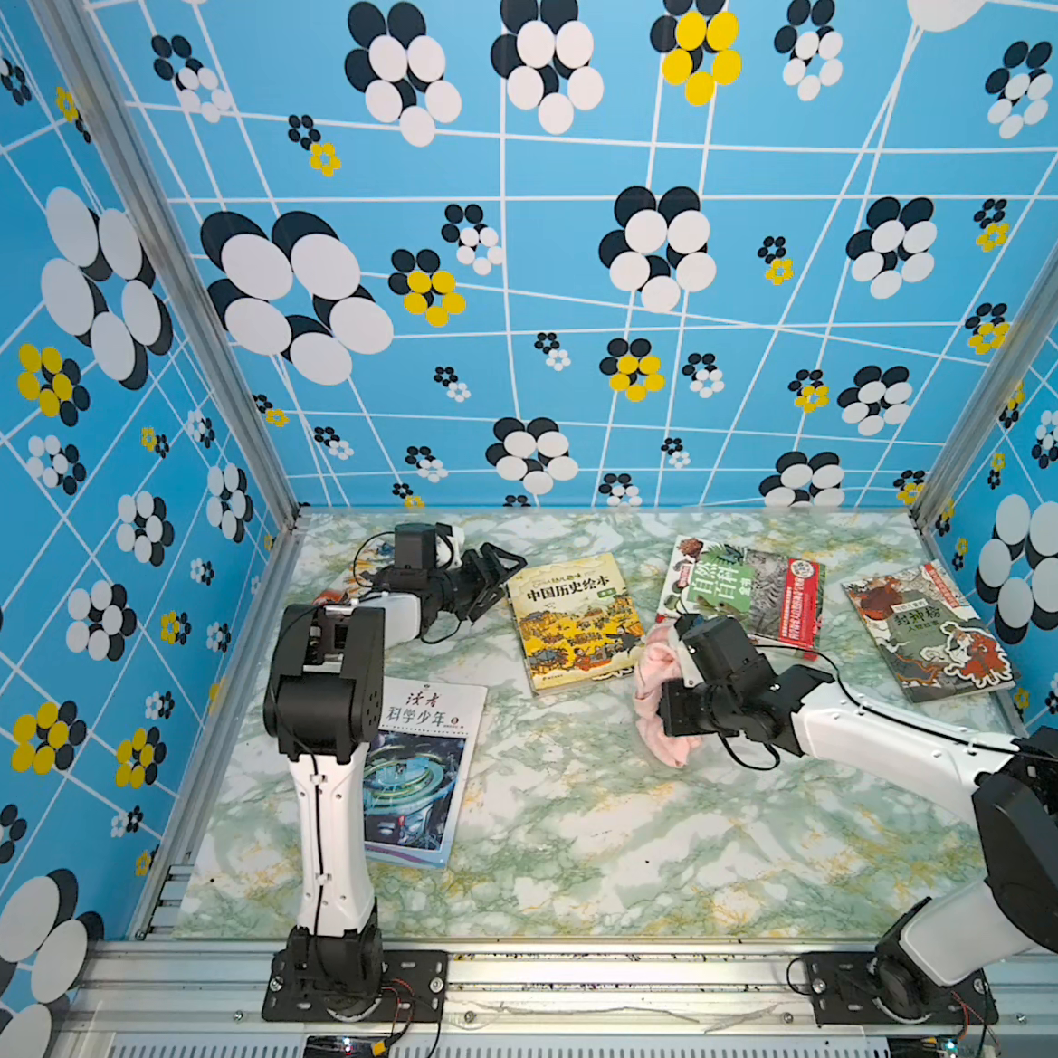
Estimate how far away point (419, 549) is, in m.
0.87
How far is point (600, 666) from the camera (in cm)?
100.8
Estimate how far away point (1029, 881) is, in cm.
45.0
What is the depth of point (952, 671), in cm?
99.9
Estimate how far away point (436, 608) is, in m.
0.89
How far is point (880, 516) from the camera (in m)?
1.21
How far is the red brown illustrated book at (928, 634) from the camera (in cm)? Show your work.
Physical size: about 22.8 cm
Endpoints: (891, 571), (966, 696)
Apparent size = sqrt((966 - 891)^2 + (696 - 571)^2) = 146 px
Focal length: about 670 px
Distance = focal length * physical size / apparent size = 670 * 22.8 / 146 = 104.6 cm
